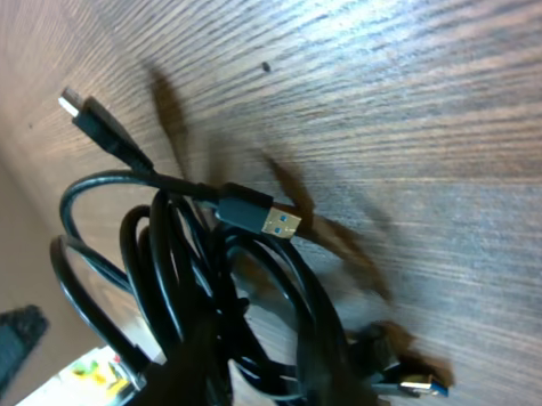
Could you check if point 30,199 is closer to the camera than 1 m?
Yes
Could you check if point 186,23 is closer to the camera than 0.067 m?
No
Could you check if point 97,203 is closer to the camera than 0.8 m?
Yes
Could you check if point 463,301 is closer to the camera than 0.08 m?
No
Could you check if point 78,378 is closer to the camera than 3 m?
Yes
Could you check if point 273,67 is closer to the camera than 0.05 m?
No
